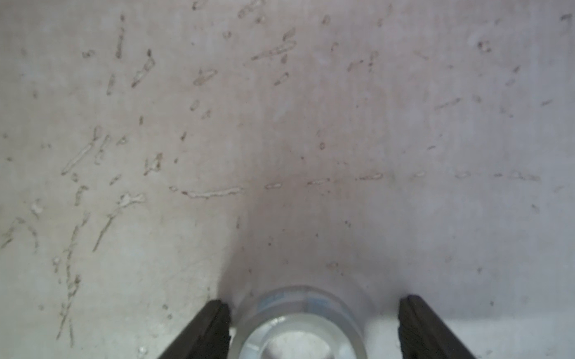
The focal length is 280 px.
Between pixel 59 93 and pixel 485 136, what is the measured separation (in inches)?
5.33

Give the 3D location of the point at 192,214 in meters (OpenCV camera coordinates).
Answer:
(-0.031, 0.010, 0.097)

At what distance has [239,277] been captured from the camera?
101mm

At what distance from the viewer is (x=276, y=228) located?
9.6cm

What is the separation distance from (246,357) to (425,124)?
9.2cm

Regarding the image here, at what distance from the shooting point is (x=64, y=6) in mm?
85

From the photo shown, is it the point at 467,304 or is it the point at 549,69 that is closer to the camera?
the point at 549,69

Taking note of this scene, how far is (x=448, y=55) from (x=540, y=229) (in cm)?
6.4

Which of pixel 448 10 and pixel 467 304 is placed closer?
pixel 448 10

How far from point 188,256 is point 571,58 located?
13.7 cm

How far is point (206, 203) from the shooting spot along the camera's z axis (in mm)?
96

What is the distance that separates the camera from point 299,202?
0.306ft

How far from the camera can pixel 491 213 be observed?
0.09 meters

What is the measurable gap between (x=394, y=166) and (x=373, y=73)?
2.9cm

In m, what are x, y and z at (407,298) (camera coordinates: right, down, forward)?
(0.040, 0.036, 0.092)

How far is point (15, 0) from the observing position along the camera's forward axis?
0.283ft

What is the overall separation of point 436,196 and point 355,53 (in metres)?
0.05

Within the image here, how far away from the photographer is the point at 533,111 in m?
0.08

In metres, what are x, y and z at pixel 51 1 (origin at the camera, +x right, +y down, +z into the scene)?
(-0.070, -0.050, 0.085)

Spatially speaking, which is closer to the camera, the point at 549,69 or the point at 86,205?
the point at 549,69

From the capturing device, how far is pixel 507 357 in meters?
0.10
